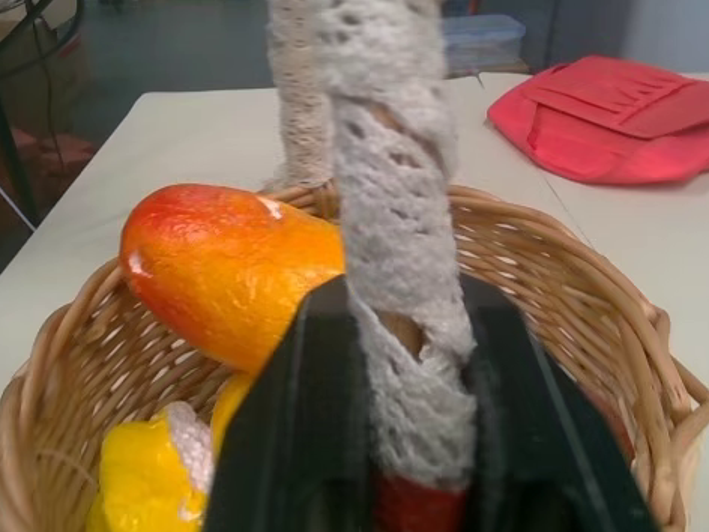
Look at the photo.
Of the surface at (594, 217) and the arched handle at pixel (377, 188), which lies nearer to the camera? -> The arched handle at pixel (377, 188)
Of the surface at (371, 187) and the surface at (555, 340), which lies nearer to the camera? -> The surface at (371, 187)
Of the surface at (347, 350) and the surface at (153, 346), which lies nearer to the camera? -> The surface at (347, 350)
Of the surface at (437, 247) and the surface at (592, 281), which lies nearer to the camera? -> The surface at (437, 247)
